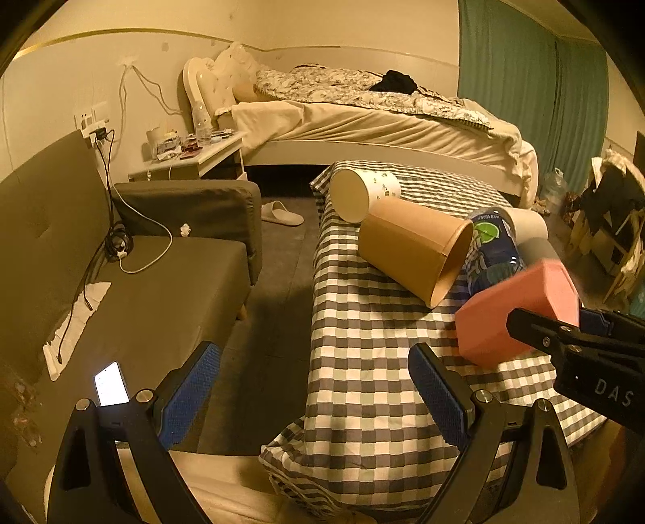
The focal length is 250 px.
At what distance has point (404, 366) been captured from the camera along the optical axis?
0.174 metres

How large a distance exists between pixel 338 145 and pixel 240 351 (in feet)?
3.431

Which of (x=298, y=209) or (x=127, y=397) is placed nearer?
(x=127, y=397)

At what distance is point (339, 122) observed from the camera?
1075mm

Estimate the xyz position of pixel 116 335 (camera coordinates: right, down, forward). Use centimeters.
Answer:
(-43.5, 13.3, 40.8)

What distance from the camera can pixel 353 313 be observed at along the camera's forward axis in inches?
8.38

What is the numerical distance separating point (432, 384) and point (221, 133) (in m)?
1.250

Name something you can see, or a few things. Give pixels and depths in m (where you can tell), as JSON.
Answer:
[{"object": "grey sofa", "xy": [141, 274], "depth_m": 0.547}, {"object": "phone", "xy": [111, 383]}, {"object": "bed", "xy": [383, 117], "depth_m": 1.022}]

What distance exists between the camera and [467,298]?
222 mm

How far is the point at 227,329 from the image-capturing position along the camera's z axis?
1.918 ft

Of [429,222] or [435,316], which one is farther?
[435,316]

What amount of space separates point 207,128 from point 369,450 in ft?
3.652

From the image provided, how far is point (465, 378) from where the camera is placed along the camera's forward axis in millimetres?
160

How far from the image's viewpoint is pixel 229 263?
596 mm

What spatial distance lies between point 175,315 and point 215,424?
322 mm

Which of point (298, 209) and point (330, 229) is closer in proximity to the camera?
point (330, 229)

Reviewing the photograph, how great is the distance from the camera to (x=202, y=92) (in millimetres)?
978

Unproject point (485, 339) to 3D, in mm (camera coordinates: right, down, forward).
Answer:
(126, 47, 146)
